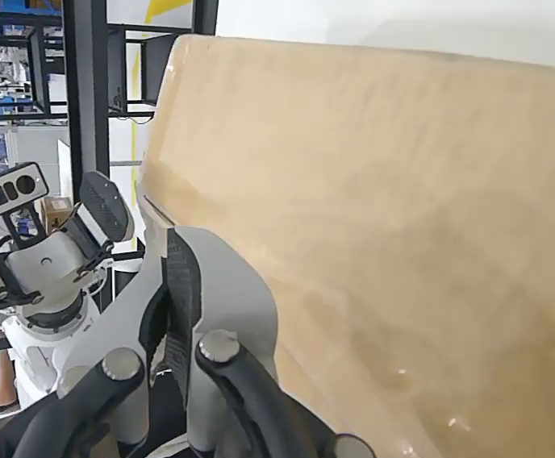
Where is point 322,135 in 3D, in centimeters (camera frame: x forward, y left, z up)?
(17.7, -1.8, 4.0)

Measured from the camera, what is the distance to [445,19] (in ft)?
0.983

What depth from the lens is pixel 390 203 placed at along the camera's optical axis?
0.152 metres

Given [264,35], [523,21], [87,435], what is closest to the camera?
[87,435]

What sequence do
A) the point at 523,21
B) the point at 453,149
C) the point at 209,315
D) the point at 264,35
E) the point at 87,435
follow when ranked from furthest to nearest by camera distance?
the point at 264,35 → the point at 523,21 → the point at 453,149 → the point at 209,315 → the point at 87,435

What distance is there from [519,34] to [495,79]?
18.1 cm

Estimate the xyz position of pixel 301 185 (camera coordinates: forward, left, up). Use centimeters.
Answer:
(18.7, -1.0, 1.9)

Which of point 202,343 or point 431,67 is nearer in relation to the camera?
point 202,343

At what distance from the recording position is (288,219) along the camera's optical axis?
0.631 feet

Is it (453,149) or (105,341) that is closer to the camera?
(105,341)

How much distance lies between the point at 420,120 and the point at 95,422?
5.13 inches

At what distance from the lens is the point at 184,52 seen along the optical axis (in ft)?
0.914

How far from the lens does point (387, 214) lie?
0.502ft

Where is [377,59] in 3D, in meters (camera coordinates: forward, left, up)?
(0.152, -0.035, 0.061)

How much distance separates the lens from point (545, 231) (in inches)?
4.53

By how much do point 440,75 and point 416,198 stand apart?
1.56 inches

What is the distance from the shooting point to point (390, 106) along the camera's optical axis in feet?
0.491

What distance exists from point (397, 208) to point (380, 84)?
1.79 inches

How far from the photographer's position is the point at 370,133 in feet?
0.516

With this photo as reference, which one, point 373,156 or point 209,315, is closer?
point 209,315

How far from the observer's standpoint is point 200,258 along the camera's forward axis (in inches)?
3.83

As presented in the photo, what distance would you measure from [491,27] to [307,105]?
6.73 inches
